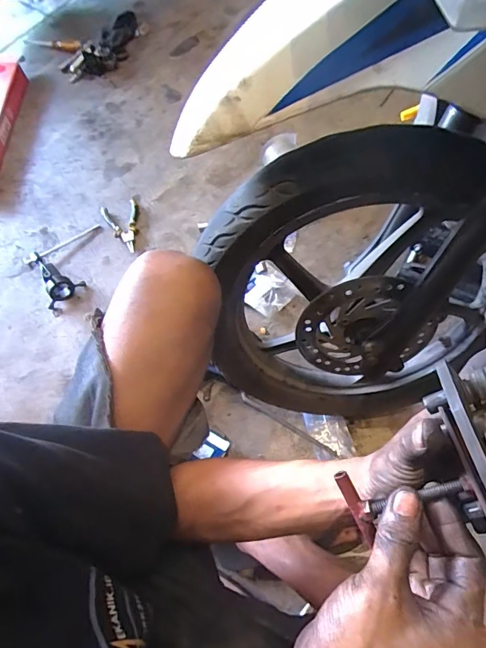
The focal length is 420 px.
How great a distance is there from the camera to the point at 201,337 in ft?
1.494

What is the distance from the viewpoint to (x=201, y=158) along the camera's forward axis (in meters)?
1.134

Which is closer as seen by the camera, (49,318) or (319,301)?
(319,301)

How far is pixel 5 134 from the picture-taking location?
4.321ft

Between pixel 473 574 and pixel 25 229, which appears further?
pixel 25 229

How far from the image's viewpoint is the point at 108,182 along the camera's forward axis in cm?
118.6

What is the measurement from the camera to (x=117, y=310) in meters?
0.445

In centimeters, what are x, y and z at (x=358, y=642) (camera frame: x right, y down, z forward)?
(5.7, 15.8, 19.6)

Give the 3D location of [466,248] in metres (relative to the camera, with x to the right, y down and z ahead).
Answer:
(0.235, -0.079, 0.440)

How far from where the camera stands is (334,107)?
1.252 feet

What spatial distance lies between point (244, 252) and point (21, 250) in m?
0.820

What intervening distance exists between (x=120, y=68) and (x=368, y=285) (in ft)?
4.203

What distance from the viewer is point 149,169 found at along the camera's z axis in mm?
1187

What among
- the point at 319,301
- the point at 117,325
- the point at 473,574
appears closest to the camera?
the point at 473,574

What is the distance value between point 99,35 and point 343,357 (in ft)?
4.835

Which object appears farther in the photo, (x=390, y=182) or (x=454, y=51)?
(x=390, y=182)

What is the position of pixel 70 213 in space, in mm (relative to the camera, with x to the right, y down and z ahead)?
(-446, -284, 1140)

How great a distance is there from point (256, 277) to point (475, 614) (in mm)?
809

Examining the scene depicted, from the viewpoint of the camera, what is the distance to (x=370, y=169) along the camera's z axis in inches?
17.14

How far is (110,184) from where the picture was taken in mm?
1182

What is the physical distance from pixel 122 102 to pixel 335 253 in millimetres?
825

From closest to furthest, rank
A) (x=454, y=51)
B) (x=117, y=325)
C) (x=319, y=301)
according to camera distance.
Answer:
(x=454, y=51)
(x=117, y=325)
(x=319, y=301)

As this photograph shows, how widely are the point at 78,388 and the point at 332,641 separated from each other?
32.8cm
